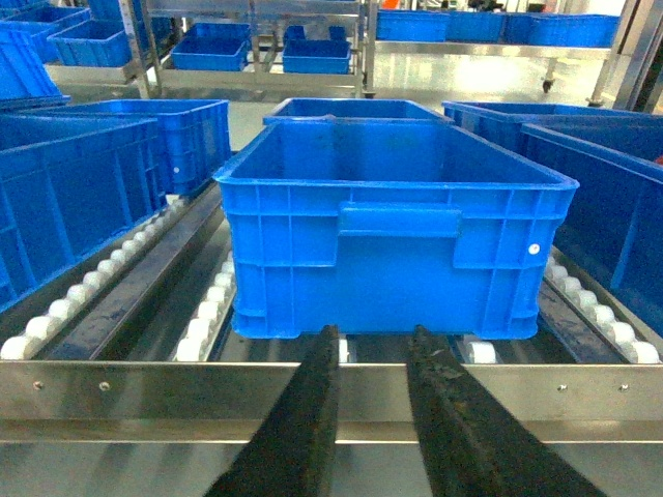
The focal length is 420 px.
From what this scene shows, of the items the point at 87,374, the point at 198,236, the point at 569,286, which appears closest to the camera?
the point at 87,374

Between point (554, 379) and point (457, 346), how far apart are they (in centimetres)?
9.5

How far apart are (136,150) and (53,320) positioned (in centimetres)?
35.8

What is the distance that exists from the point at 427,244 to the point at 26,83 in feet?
3.990

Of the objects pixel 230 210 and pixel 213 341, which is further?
pixel 213 341

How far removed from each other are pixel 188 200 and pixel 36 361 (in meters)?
0.559

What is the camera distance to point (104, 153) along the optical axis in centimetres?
61.1

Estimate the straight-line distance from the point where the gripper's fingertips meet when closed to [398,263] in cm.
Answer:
28.6

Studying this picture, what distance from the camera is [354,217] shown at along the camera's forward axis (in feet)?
1.143

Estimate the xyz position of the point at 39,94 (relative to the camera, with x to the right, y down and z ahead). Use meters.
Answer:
(-0.795, -0.430, 1.090)

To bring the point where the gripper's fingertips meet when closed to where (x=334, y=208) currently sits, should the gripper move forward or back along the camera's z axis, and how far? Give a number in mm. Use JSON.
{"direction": "forward", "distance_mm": 255}

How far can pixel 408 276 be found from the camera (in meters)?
0.391

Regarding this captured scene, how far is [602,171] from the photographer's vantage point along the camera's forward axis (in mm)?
556

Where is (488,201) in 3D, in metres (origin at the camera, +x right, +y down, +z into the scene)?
(0.129, -0.048, 0.359)

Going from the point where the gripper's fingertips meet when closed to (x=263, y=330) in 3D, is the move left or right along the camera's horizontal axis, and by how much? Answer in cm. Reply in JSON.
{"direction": "left", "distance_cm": 8.5}

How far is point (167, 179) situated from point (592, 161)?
0.740 metres

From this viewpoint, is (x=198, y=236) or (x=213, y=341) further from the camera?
(x=198, y=236)

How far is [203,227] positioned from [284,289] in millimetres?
348

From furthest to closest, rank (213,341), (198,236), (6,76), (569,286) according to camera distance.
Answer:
(6,76)
(198,236)
(569,286)
(213,341)

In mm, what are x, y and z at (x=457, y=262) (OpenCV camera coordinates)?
(109, 5, 385)

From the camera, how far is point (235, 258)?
15.00 inches

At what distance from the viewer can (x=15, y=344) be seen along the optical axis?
15.48 inches

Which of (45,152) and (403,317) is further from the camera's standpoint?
(45,152)

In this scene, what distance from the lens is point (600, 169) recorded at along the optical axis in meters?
0.558

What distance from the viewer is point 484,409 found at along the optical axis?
2.75 inches

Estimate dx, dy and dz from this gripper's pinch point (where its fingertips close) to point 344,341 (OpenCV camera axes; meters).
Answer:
(-0.005, 0.062, 0.316)

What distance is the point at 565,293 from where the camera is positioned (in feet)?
1.816
